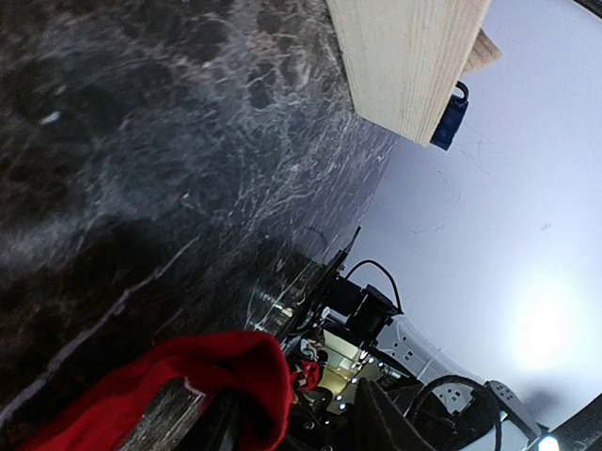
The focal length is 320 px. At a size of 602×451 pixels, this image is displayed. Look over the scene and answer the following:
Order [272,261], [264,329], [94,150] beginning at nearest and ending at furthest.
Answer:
[94,150] < [272,261] < [264,329]

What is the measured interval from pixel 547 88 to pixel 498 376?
738 mm

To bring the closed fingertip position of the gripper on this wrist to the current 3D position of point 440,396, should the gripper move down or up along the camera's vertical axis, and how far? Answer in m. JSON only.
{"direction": "down", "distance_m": 0.205}

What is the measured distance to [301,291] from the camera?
0.404 meters

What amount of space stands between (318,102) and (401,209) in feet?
1.992

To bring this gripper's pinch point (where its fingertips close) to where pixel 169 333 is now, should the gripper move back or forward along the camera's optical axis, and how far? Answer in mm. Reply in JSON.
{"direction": "forward", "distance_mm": 33}

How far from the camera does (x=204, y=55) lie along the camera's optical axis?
0.067 meters

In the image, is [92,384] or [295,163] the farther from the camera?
[295,163]

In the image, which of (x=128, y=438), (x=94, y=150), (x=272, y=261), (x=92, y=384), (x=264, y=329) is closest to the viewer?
(x=94, y=150)

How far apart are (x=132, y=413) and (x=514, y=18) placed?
0.817 meters

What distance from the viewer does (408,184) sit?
2.231 feet

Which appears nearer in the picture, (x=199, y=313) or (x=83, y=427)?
(x=83, y=427)

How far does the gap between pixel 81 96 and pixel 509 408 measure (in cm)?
50.7

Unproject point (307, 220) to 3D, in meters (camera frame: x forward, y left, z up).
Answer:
(0.242, -0.011, 0.005)

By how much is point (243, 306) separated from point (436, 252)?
615 millimetres

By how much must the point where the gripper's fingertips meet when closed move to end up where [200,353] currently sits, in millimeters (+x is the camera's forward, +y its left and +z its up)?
(10, 33, 9)

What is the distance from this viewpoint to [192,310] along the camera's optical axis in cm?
13.4

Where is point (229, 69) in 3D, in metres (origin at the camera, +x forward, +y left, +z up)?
(0.077, 0.017, 0.042)

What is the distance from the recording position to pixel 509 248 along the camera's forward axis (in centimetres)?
61.9

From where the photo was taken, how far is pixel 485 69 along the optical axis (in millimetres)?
532

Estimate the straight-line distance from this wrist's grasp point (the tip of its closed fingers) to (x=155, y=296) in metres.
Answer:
0.057

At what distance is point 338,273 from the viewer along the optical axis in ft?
1.949

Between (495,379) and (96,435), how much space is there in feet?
3.149

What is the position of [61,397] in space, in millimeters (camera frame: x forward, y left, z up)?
(72, 71, -53)

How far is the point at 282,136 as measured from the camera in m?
0.129

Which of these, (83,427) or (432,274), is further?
(432,274)

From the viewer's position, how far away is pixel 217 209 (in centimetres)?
11.2
